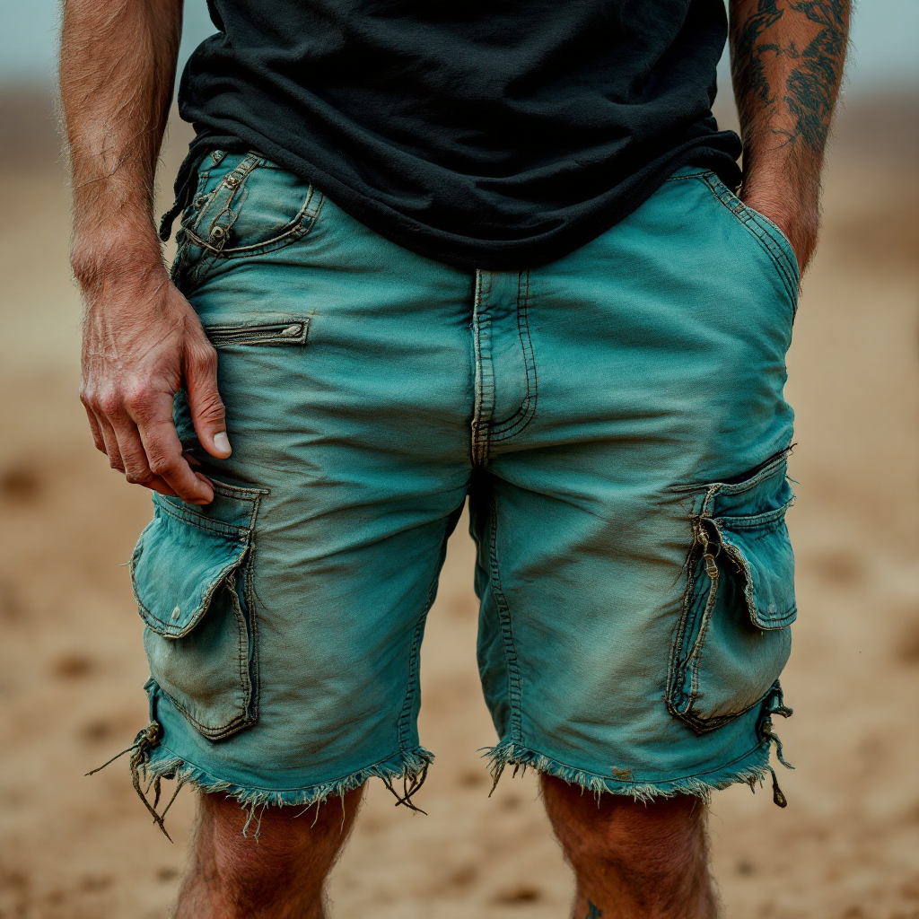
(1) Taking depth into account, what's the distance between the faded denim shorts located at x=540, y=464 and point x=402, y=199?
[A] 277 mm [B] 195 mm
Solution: B
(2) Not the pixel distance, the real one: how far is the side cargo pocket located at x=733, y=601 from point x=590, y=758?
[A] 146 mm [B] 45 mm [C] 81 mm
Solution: A
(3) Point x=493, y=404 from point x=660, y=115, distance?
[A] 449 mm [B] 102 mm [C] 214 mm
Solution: C
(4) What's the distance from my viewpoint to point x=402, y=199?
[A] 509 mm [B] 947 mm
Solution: B
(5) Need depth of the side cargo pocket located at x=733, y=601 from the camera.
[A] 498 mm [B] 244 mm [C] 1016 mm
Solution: C
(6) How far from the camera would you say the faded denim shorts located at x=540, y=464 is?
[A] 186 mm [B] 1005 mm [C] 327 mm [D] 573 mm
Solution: B
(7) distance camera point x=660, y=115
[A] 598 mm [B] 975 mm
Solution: B
